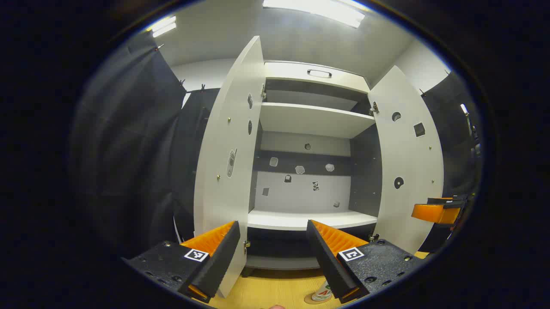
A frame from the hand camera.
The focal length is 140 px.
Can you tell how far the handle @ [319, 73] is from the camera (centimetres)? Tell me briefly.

Its depth is about 52.1 cm.

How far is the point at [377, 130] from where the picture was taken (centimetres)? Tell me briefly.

About 45.7 cm.

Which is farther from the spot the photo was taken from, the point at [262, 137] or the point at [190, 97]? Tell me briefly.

It would be the point at [190, 97].

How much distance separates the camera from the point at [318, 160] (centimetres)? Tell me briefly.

67.8 cm from the camera.

